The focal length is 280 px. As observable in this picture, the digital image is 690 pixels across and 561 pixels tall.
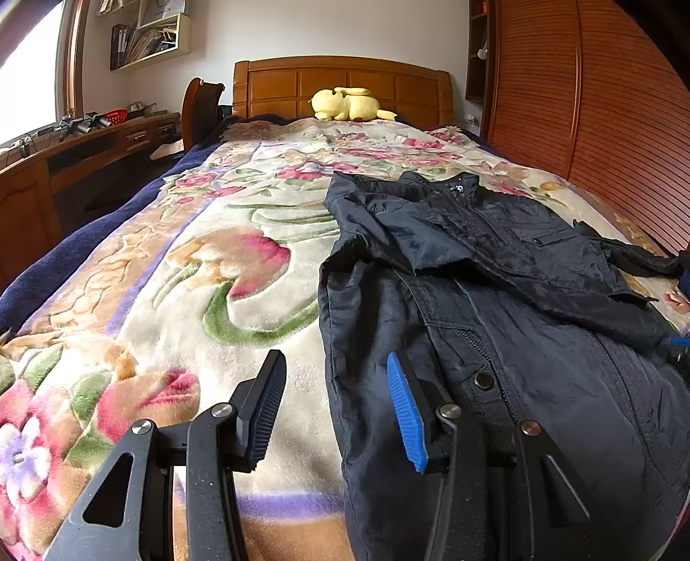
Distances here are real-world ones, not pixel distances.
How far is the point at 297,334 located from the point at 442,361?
110 mm

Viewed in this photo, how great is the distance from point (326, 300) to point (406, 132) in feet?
4.265

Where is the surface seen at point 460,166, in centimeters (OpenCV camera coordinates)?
(36.1, -35.7, 77.5)

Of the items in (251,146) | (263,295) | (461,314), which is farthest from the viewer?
(251,146)

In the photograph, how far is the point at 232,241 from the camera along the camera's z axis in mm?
330

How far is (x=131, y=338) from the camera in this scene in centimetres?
19.1

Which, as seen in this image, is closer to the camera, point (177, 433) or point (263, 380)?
point (177, 433)

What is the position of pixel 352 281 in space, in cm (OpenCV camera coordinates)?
(0.6, 0.1, 23.1)

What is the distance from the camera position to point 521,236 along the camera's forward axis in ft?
1.263

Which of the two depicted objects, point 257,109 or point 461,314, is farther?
point 257,109

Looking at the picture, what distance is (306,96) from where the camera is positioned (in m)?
1.437

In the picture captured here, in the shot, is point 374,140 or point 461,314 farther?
point 374,140

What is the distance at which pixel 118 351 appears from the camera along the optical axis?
175mm

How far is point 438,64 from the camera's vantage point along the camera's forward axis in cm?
144.8

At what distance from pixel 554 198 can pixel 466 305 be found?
670 millimetres

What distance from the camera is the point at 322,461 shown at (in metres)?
0.129

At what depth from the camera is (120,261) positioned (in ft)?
0.949

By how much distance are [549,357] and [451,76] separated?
2.106m

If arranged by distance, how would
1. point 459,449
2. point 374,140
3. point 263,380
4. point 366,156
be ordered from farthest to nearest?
1. point 374,140
2. point 366,156
3. point 263,380
4. point 459,449

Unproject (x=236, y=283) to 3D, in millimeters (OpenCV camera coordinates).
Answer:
(-107, 2, 261)

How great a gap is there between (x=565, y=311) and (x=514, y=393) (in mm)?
139

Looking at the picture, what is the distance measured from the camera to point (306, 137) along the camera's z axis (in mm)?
1117

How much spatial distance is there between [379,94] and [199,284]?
1.736m
